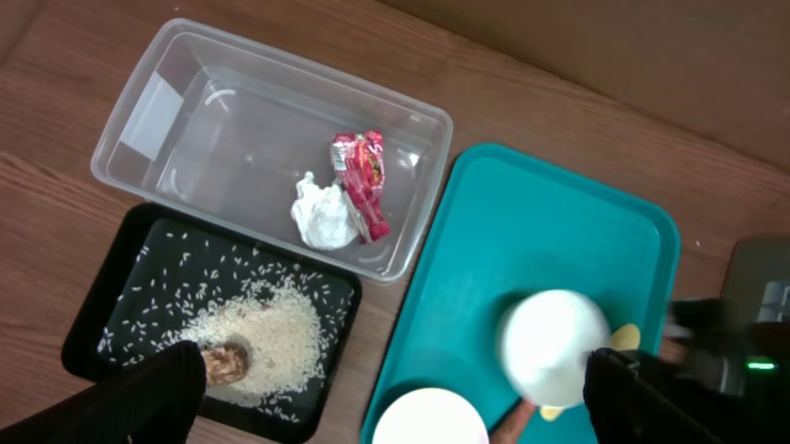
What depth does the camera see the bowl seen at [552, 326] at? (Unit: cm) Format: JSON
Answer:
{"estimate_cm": 44}
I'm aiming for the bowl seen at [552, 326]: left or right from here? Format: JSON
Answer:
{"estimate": "right"}
